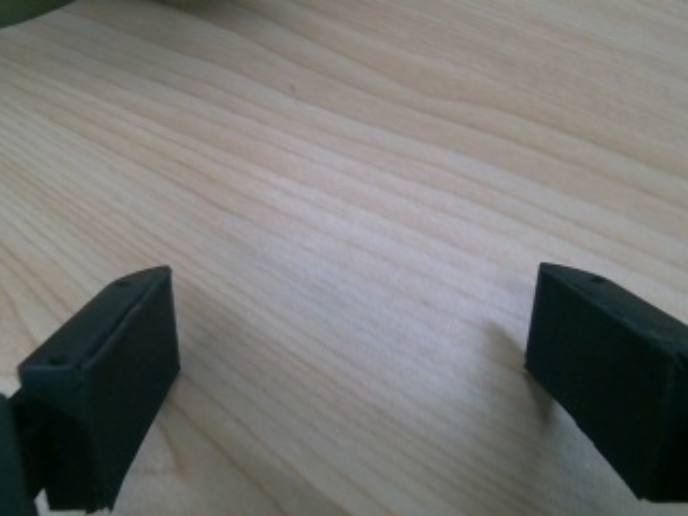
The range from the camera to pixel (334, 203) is 12.2 centimetres.
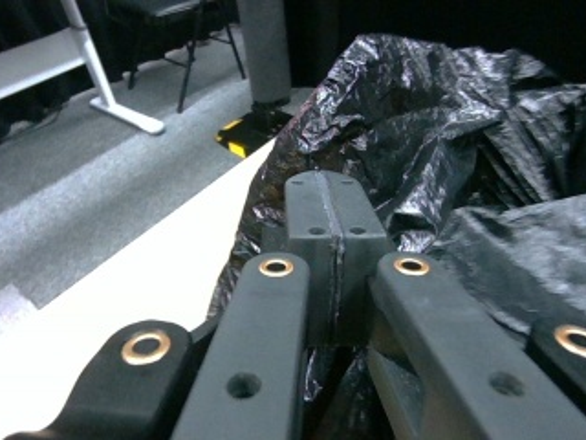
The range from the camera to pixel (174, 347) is 6.2 centimetres.
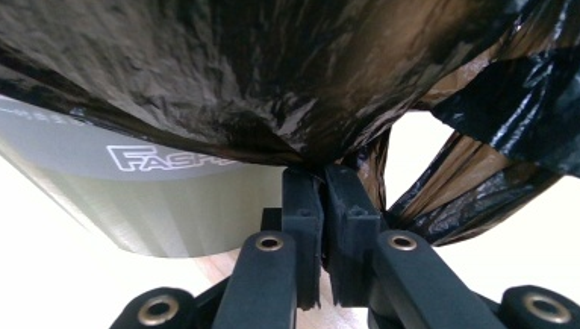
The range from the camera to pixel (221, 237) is 14.5 centimetres.
